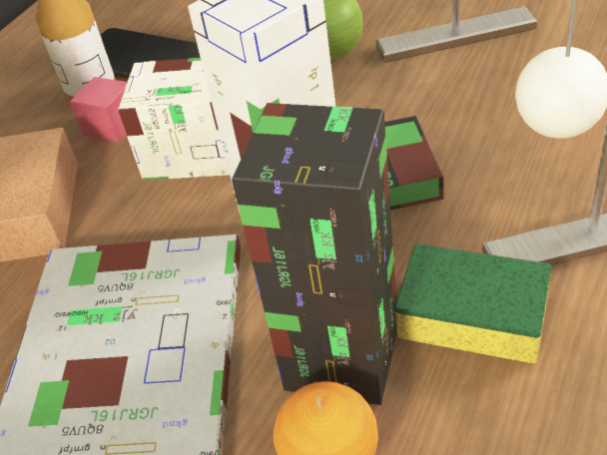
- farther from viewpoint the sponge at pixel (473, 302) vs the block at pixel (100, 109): The block.
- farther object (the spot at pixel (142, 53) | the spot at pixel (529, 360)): The spot at pixel (142, 53).
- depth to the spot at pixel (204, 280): 606 mm.
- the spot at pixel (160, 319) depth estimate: 584 mm.
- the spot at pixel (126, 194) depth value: 710 mm.
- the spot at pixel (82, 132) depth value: 776 mm.
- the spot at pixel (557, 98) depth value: 565 mm.
